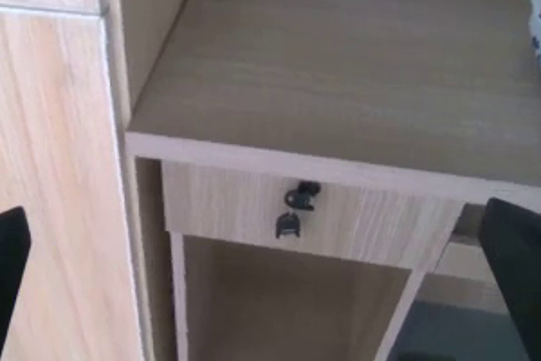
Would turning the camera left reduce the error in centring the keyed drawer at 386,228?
no
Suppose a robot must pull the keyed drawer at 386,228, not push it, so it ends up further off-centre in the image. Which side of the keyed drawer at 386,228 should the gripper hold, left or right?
right
